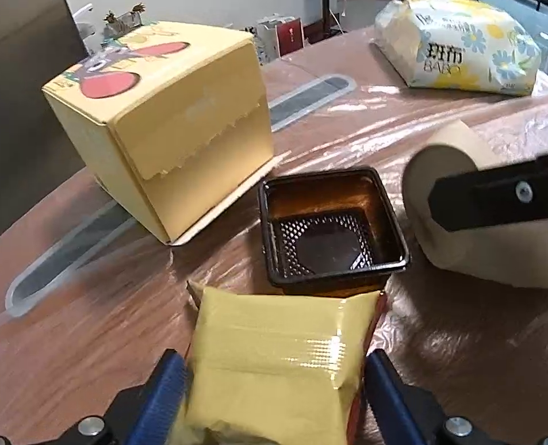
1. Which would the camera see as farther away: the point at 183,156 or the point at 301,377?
The point at 183,156
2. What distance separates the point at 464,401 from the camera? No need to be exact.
0.11 m
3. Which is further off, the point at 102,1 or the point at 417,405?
The point at 102,1
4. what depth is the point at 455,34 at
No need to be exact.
0.20 m
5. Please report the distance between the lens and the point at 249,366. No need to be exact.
0.10 m
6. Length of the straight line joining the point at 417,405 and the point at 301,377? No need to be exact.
0.04 m
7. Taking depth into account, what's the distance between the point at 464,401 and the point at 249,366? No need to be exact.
0.08 m
